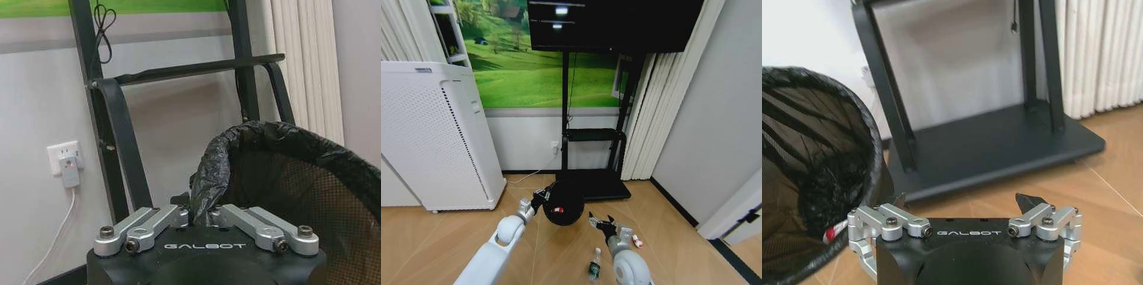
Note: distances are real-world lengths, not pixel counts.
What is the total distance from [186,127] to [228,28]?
1.335 ft

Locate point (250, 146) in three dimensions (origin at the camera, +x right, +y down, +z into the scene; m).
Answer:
(0.055, 0.003, 0.271)

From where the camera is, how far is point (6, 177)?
29.84 inches

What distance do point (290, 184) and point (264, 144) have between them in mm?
55

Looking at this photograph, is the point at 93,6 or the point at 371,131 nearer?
the point at 93,6

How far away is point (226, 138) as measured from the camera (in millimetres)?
251

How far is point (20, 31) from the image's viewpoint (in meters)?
0.737

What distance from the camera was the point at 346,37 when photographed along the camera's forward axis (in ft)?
3.880

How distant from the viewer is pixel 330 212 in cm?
29.9

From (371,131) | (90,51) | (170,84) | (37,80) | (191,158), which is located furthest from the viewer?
(371,131)

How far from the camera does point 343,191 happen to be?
29.3cm

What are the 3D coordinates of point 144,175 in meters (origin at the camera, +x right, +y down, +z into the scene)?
(-0.101, 0.072, 0.642)

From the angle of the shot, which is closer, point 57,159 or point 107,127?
point 107,127

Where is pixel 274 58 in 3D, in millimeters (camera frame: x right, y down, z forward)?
(232, -232, 823)

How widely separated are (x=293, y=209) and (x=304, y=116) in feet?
3.006

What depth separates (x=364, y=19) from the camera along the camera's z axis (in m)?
1.115

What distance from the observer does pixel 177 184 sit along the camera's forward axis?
1.041 metres

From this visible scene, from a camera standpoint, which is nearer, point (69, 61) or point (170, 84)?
point (69, 61)

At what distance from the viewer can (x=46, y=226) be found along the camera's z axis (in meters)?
0.823

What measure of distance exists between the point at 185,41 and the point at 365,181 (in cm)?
83.3

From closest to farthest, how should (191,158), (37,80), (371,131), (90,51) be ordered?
(90,51)
(37,80)
(191,158)
(371,131)

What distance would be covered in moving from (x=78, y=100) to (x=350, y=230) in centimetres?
74.9

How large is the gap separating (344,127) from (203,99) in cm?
66.3
